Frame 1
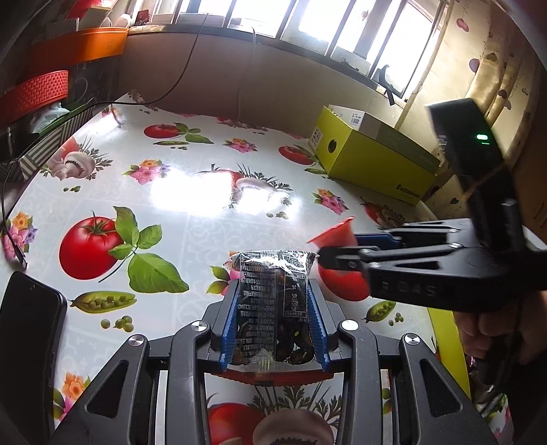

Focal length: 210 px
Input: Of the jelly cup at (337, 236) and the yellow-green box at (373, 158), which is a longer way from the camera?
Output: The yellow-green box.
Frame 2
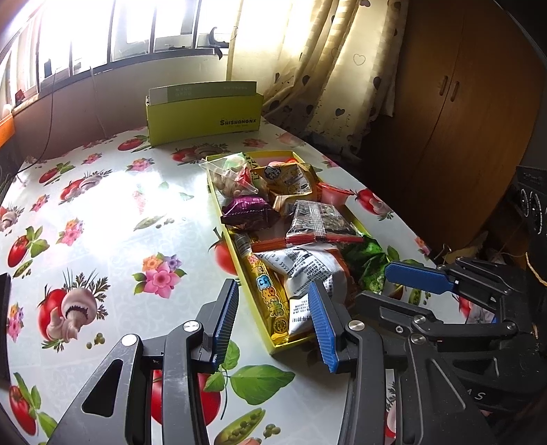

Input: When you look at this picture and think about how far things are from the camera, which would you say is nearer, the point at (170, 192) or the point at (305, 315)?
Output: The point at (305, 315).
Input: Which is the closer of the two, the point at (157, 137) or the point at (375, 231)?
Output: The point at (375, 231).
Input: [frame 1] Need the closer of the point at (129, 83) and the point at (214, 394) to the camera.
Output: The point at (214, 394).
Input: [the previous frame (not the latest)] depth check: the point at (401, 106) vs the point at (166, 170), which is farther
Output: The point at (401, 106).
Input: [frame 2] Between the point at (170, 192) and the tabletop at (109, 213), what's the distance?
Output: ~101 mm.
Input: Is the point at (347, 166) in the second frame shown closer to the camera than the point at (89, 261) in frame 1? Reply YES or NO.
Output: NO.
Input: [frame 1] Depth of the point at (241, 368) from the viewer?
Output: ~90 mm.
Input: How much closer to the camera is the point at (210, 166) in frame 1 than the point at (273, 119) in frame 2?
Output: 463 mm.
